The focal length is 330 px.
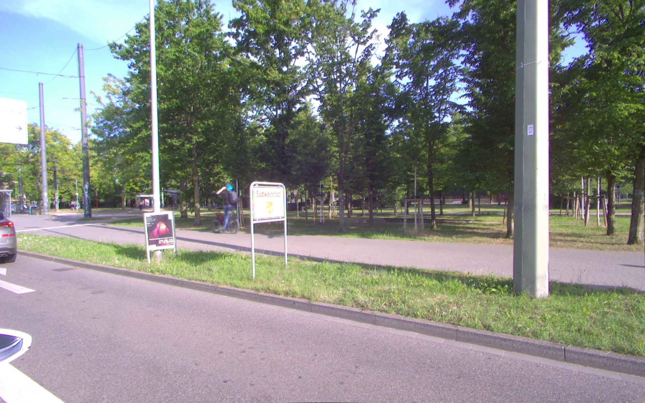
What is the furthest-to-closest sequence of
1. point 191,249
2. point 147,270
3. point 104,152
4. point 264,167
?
point 104,152
point 264,167
point 191,249
point 147,270

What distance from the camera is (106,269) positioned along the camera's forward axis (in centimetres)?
796

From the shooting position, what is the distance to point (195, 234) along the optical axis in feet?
43.5

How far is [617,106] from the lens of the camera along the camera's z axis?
275 inches

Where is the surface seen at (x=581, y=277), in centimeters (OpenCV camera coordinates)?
(434, 113, 555)

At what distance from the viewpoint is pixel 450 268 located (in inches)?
255

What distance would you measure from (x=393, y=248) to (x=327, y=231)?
4871 mm

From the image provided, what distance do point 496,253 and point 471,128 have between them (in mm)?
4202

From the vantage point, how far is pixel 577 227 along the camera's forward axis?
14.3 m

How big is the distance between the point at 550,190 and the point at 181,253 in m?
8.22

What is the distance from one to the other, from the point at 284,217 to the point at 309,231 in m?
6.68

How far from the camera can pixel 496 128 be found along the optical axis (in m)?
9.94

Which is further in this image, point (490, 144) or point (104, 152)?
point (104, 152)

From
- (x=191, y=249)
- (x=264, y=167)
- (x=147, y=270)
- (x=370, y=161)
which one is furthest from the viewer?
(x=370, y=161)

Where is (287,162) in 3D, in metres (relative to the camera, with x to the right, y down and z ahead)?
(-1.56, -1.92, 14.42)

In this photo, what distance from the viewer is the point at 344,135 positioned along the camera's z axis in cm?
1158

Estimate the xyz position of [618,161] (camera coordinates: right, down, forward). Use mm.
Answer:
(8324, -1250, 9289)

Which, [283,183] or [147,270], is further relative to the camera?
[283,183]

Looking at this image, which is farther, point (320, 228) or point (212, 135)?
point (212, 135)

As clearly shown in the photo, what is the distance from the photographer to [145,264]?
7899 mm

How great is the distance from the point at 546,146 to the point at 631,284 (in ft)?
8.64

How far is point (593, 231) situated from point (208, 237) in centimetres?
1482

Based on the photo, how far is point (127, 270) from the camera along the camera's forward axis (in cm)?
750
